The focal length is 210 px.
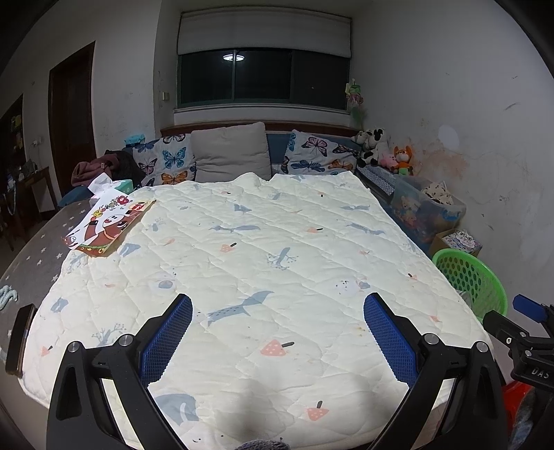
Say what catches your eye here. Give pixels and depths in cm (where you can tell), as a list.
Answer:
- flat cartoon-printed paper packet (107, 224): 42.0 cm
- black phone-like slab (19, 337)
- white crumpled tissue (100, 182): 49.6 cm
- teal tissue box (125, 187): 57.3 cm

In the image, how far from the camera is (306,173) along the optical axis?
1.591 meters

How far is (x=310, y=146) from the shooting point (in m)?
1.590

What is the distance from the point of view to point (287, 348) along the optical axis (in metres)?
0.224

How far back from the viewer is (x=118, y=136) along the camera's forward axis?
1.504 meters

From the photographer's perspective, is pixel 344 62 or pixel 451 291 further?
pixel 344 62

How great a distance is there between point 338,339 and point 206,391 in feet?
0.546

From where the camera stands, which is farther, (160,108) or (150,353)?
(160,108)

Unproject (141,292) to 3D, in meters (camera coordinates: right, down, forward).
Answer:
(-0.210, 0.089, 0.278)

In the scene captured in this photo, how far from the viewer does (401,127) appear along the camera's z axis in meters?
1.342

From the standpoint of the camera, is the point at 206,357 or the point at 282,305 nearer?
the point at 206,357

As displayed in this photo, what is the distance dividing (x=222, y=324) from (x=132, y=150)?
1.895 metres

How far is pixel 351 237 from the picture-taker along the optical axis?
0.428 metres

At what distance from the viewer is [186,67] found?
5.887ft

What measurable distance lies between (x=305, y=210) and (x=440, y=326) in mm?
392

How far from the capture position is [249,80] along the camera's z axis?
2.011 meters

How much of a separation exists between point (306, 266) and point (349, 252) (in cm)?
9.7

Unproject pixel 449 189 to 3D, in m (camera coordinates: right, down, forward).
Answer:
(1.069, -0.284, 0.972)
